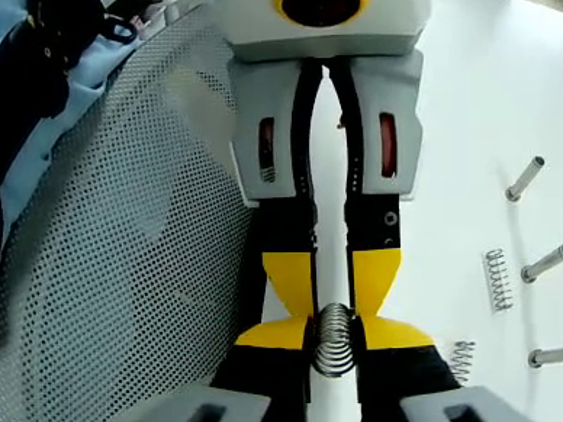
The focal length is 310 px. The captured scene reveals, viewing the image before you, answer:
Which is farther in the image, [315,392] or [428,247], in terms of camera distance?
[428,247]

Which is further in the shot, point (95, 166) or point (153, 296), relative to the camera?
point (153, 296)

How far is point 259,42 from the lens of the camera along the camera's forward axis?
0.320ft

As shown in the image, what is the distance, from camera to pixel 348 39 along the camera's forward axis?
9.2 cm

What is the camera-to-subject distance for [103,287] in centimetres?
17.2

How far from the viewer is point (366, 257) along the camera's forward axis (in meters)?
0.119

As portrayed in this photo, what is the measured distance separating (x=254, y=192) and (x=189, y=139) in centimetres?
14.2

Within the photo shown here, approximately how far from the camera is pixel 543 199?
0.226 m

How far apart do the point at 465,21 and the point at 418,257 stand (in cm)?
46.9

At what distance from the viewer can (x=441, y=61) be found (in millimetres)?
344

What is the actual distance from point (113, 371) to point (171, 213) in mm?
123

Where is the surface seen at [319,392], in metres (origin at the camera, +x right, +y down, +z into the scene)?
(0.022, 0.133, 0.194)

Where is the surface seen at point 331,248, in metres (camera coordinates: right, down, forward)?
(0.040, 0.031, 0.246)

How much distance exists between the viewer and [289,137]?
120 millimetres

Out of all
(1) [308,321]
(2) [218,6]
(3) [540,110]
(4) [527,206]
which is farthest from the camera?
(3) [540,110]

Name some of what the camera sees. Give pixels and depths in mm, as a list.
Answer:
- spring [331, 337]: 107 mm

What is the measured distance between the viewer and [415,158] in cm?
11.1

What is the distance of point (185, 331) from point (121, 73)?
19.1cm
